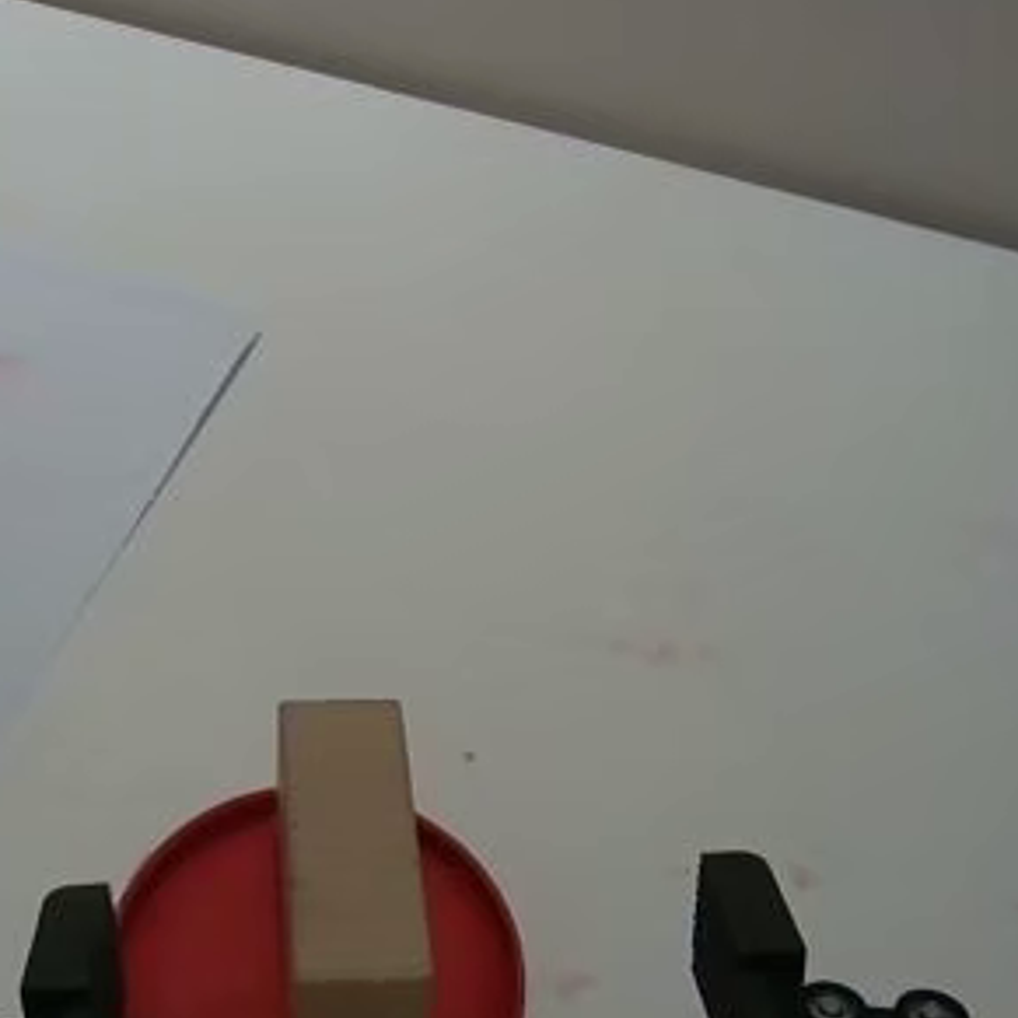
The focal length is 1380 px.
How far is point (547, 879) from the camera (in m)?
0.243
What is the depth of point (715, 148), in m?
0.405
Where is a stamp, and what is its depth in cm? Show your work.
Pixel: (351, 883)
Endpoints: (286, 894), (425, 887)
Size in the image = sqrt((425 - 286)**2 + (894 - 887)**2) = 139 px
True size ~ 2.0 cm
Distance from the camera = focal length * true size / size in the image = 1380 * 2.0 / 139 = 19.9 cm
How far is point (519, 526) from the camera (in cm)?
28.4
